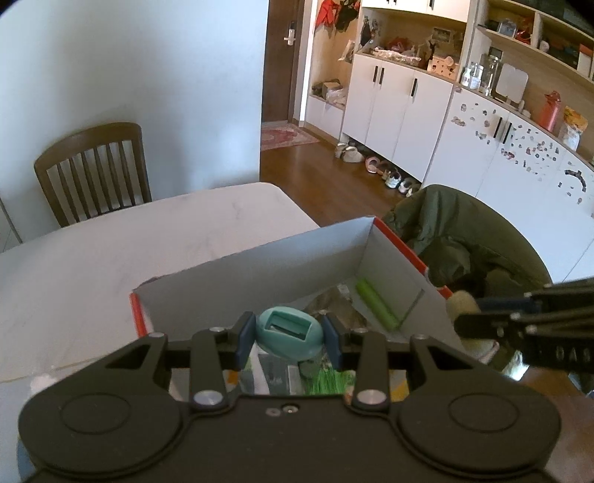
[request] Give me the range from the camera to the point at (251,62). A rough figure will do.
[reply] 956 mm.
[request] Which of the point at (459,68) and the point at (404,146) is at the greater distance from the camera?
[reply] Farther: the point at (404,146)
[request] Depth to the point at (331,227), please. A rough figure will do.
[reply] Close to 298 mm.
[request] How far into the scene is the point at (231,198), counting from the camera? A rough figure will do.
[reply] Close to 504 mm.
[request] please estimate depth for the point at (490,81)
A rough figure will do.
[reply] I'd estimate 1207 mm.
